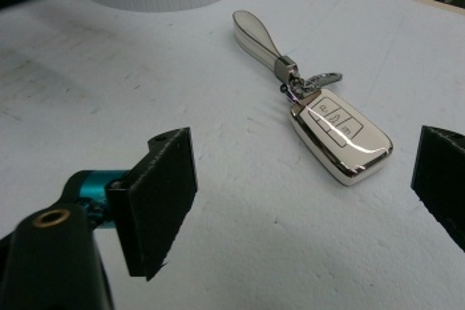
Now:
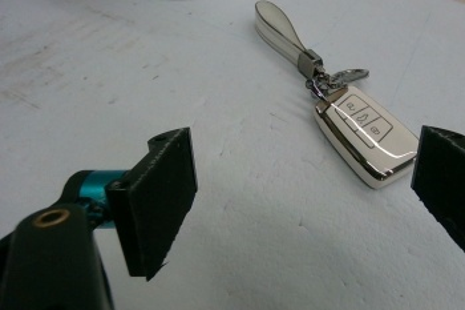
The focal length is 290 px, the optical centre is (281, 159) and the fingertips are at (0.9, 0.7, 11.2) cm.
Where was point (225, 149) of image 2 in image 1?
[204, 153]
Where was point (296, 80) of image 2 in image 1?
[273, 85]
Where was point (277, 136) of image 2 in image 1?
[253, 139]
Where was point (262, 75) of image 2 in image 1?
[240, 81]
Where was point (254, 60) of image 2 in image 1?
[232, 67]
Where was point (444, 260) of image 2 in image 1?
[412, 249]
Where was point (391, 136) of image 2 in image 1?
[361, 135]
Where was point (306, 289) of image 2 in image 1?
[280, 282]
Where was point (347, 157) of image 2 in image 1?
[320, 156]
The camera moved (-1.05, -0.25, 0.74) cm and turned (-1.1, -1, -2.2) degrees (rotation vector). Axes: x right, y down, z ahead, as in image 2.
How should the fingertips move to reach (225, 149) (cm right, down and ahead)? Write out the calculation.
Match in image 1: (204, 153)
Lens distortion: small
With the camera's turn undone = (204, 153) rotated by (1.1, 1, 2.2) degrees = (210, 145)
Parallax in x = 210 - 225 = -15 px
Pixels from centre = 210 - 281 = -71 px
Depth = (focal length × move right - pixels from centre × move ahead) / parallax = (290 × (-1.05) - (-71) × 0.74) / (-15) = (-304.5 - (-52.54)) / (-15) = -251.96 / (-15) = 16.8 cm
Right of the camera = (x - centre x) × depth / focal length = (225 - 281) × 16.8 / 290 = -3.2 cm
Down from the camera = (y - centre y) × depth / focal length = (149 - 159) × 16.8 / 290 = -0.6 cm
From the fingertips = (right, down, depth) - fingertips = (-3.2, -0.6, 16.8) - (0.9, 0.7, 11.2) = (-4.1, -1.3, 5.6) cm
Between the fingers? no
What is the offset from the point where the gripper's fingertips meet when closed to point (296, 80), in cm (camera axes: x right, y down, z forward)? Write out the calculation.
Match in image 1: (273, 85)
Lens distortion: small
With the camera's turn undone = (273, 85) rotated by (1.1, 1, 2.2) degrees = (281, 79)
Parallax in x = 281 - 296 = -15 px
Pixels from centre = 281 - 281 = 0 px
Depth = (focal length × move right - pixels from centre × move ahead) / parallax = (290 × (-1.05) - 0 × 0.74) / (-15) = (-304.5 - 0) / (-15) = -304.5 / (-15) = 20.3 cm
Right of the camera = (x - centre x) × depth / focal length = (296 - 281) × 20.3 / 290 = 1.1 cm
Down from the camera = (y - centre y) × depth / focal length = (80 - 159) × 20.3 / 290 = -5.5 cm
From the fingertips = (right, down, depth) - fingertips = (1.1, -5.5, 20.3) - (0.9, 0.7, 11.2) = (0.2, -6.2, 9.1) cm
Between the fingers? no
